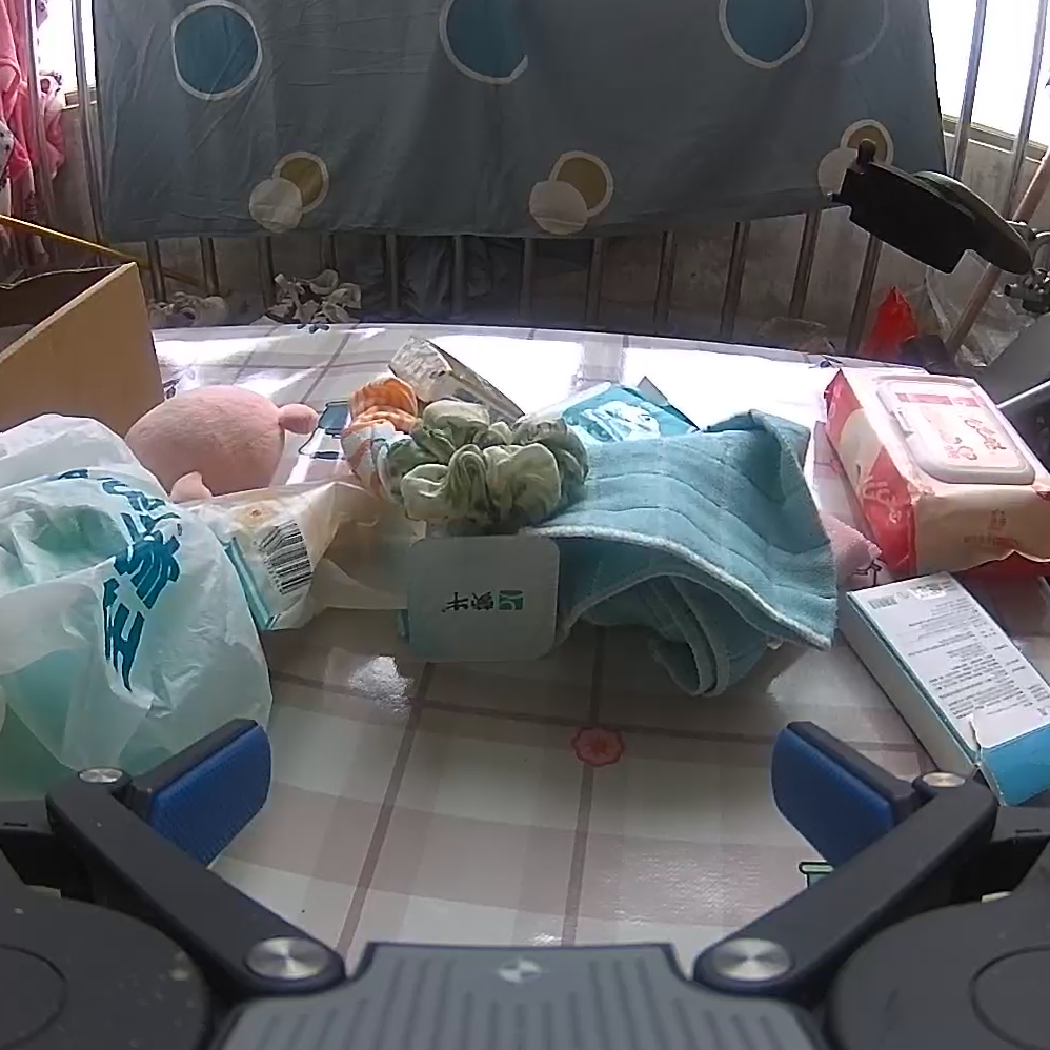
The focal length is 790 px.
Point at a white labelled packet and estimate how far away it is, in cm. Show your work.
Position in the image: (482, 599)
Edges: (405, 598), (557, 598)
Size in pixels = 557 - 405 = 152 px
Actual size: about 6.4 cm
Depth = focal length * actual size / size in pixels = 790 * 6.4 / 152 = 33.3 cm
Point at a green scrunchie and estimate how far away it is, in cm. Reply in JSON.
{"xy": [492, 472], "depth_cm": 31.9}
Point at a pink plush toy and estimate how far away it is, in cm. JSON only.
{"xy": [214, 436], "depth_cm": 37.6}
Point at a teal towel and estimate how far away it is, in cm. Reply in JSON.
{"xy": [708, 546], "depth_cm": 31.4}
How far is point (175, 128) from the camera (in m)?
1.526
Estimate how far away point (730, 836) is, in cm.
28.1
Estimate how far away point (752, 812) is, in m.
0.290
